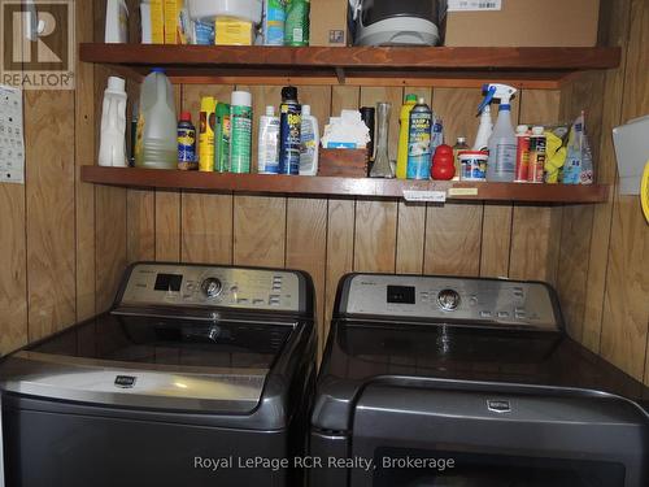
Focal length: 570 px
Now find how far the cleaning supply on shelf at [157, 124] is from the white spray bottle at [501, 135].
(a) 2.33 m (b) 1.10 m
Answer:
b
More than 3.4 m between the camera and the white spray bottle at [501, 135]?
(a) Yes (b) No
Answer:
b
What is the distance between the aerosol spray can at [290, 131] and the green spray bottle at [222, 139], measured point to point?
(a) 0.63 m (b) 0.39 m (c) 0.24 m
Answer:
c
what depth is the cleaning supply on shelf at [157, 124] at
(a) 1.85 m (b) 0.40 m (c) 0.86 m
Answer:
a
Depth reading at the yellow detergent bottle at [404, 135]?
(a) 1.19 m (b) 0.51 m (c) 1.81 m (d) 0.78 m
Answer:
c
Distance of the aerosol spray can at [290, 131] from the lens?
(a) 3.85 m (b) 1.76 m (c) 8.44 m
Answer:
b
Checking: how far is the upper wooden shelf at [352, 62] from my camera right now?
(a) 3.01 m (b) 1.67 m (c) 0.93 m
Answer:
b
